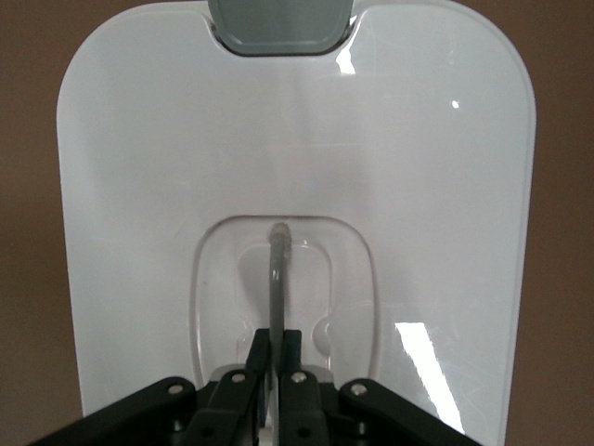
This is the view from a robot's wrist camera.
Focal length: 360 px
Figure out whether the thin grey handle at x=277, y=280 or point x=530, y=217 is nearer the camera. The thin grey handle at x=277, y=280
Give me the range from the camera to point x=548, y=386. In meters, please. 0.408 m
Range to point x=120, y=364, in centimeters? 19.3 cm
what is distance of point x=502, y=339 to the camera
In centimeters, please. 17.2 cm
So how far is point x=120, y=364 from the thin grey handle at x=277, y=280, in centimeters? 10.3 cm
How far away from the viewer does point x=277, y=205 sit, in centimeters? 17.0 cm
